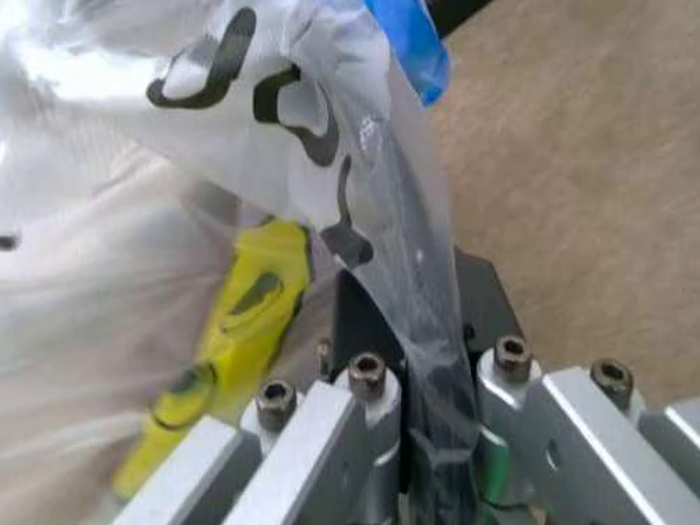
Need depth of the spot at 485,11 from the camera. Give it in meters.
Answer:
About 0.477 meters from the camera.
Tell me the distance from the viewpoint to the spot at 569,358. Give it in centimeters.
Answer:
It's about 35.4 centimeters away.
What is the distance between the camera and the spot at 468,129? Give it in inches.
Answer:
Estimated at 17.9 inches.
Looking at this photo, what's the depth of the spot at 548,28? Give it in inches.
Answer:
Approximately 17.3 inches.
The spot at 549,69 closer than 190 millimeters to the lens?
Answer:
No.
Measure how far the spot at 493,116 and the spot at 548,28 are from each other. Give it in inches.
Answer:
I'd say 3.3 inches.
